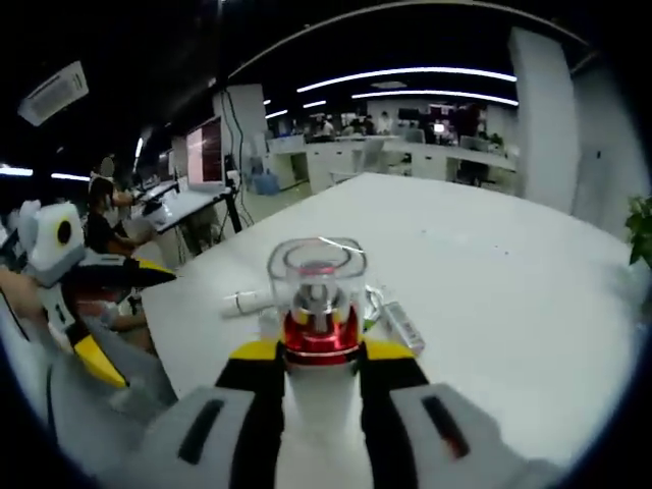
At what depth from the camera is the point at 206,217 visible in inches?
76.94

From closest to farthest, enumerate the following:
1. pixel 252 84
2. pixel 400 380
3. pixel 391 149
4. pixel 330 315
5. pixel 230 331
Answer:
pixel 400 380 < pixel 330 315 < pixel 230 331 < pixel 391 149 < pixel 252 84

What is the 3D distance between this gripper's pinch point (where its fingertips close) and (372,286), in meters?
0.244

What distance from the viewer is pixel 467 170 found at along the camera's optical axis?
2.597m

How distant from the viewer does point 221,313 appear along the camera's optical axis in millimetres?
338

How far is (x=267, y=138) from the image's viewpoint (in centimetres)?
365.2

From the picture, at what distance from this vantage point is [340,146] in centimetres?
281.3

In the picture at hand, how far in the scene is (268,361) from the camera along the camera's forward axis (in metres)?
0.078

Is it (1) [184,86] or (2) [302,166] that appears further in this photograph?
(2) [302,166]

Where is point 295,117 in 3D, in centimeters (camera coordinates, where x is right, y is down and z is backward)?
(-76.8, -344.4, -508.4)

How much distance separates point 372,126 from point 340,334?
6.168 metres

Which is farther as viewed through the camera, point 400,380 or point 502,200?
point 502,200

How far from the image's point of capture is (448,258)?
1.288 feet

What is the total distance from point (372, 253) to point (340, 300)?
1.222ft

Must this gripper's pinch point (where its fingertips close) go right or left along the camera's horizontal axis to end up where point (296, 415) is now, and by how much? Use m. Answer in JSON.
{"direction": "left", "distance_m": 0.042}

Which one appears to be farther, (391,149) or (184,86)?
(391,149)

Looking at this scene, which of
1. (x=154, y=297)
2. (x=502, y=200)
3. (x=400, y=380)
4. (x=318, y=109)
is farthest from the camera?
(x=318, y=109)

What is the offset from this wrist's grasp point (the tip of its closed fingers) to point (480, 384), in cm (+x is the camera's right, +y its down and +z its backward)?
(17.9, 11.7, -3.5)

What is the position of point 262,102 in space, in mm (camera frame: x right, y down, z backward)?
(-1487, -3403, -4175)

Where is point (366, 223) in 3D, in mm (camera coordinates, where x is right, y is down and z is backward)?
(116, -55, -579)

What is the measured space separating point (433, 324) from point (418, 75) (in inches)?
254.90

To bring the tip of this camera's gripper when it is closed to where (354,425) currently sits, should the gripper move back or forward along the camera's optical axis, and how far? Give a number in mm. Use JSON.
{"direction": "forward", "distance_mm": 36}

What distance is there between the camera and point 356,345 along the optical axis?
0.093m

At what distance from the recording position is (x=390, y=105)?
15.678ft

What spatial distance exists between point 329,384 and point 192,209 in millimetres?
592

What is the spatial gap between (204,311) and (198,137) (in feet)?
2.073

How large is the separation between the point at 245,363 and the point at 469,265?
0.434m
